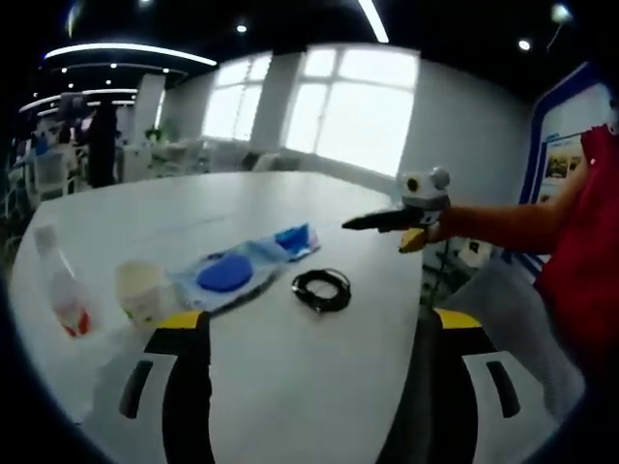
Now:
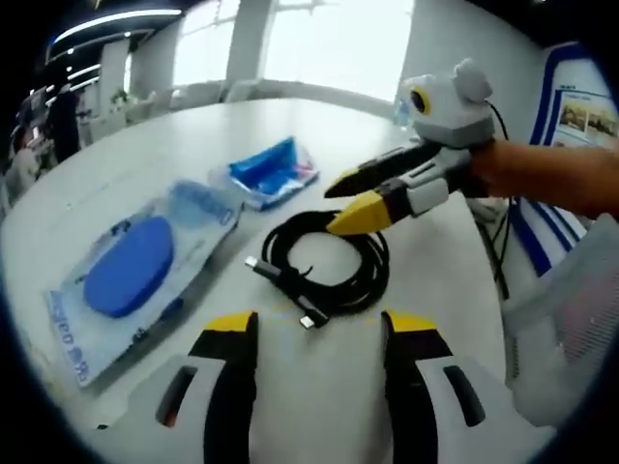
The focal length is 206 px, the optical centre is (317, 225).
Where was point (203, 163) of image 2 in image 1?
[253, 230]
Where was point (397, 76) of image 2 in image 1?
[400, 152]
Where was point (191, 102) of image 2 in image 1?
[218, 157]
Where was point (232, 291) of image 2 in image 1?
[278, 290]
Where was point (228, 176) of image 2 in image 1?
[274, 242]
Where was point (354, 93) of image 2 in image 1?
[362, 168]
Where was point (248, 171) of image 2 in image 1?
[283, 240]
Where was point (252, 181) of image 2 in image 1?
[286, 246]
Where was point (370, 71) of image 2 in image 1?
[378, 147]
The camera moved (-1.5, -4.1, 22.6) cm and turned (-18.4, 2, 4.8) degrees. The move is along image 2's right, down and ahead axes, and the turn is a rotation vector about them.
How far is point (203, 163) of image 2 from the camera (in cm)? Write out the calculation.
In image 1: (253, 230)
Lens distortion: too large to triangulate
Estimated depth ~ 28.0 cm
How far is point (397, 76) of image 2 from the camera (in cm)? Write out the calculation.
In image 1: (400, 152)
Lens distortion: too large to triangulate
Estimated depth ~ 155.7 cm
